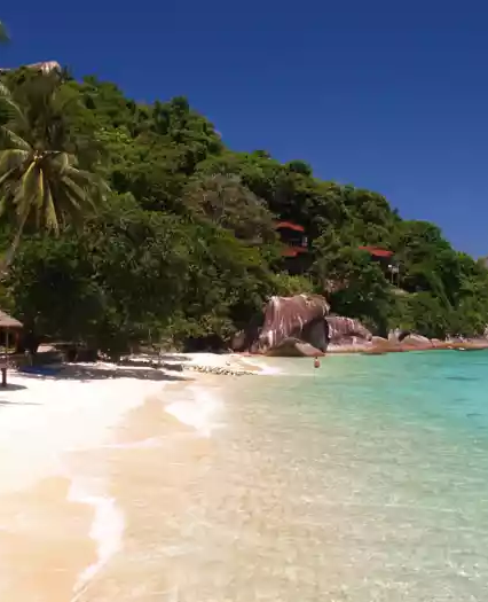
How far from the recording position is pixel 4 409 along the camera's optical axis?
41.1 ft

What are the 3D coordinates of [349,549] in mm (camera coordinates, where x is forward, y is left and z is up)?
(5979, -870, -2037)

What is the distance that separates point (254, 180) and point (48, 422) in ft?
135

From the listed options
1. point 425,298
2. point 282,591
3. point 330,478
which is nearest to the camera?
point 282,591

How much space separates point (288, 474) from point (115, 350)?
14.6m

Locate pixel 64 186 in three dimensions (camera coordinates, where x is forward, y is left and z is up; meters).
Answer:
(20.44, 4.88, 3.11)

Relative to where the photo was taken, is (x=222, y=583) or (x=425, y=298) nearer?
(x=222, y=583)

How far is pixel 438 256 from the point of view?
60164 millimetres

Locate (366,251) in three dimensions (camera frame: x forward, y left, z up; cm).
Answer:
(4749, -776, 312)

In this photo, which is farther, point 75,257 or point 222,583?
point 75,257

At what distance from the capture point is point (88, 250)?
21059mm

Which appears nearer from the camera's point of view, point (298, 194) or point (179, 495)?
point (179, 495)

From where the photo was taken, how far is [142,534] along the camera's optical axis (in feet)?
20.0

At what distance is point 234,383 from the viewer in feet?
72.5

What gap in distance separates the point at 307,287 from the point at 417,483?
38.2m

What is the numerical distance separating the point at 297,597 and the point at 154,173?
34.8 metres

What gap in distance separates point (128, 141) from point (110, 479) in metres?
40.0

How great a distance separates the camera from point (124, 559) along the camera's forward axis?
18.0ft

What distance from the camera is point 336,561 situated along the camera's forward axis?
5682 millimetres

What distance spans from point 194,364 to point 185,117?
108 feet

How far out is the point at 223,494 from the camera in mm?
7659

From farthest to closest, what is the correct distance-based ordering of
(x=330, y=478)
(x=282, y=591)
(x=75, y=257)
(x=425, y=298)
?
(x=425, y=298) > (x=75, y=257) > (x=330, y=478) > (x=282, y=591)

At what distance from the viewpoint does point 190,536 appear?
6.14 meters
